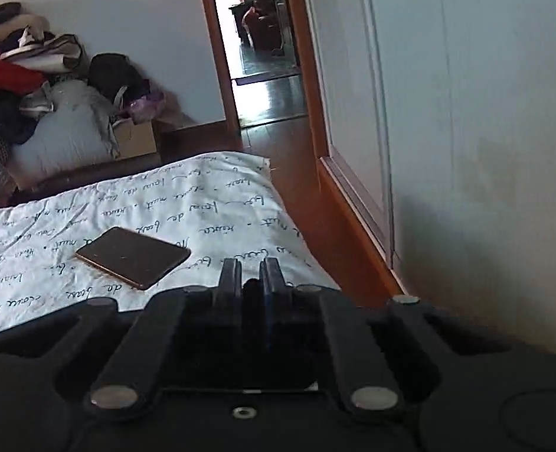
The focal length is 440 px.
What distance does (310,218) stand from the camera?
1590 mm

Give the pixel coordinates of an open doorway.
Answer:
(243, 23)

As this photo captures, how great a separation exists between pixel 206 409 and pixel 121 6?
8.849ft

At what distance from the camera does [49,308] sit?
421 mm

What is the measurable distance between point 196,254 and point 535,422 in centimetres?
42.6

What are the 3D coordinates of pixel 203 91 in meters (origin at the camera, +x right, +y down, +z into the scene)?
(-0.451, -0.821, 2.574)

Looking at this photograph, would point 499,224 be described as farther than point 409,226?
No

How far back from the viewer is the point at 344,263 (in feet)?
4.189

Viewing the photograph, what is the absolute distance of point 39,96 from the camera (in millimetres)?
2003

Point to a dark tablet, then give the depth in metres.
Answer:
[134, 257], 0.483 metres

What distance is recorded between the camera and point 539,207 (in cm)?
40.5

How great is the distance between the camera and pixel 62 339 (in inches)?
2.78

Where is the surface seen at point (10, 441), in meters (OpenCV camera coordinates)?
(-0.034, 0.029, 0.044)

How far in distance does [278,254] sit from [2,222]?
0.519 metres

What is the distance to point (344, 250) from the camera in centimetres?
133.1

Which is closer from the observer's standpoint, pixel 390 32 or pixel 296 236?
pixel 296 236

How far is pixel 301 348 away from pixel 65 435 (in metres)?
0.056

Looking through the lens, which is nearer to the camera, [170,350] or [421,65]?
[170,350]

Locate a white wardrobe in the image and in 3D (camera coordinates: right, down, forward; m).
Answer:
[538, 82], at (0.256, -0.129, 0.355)

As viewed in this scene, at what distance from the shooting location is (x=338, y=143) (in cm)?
140.8
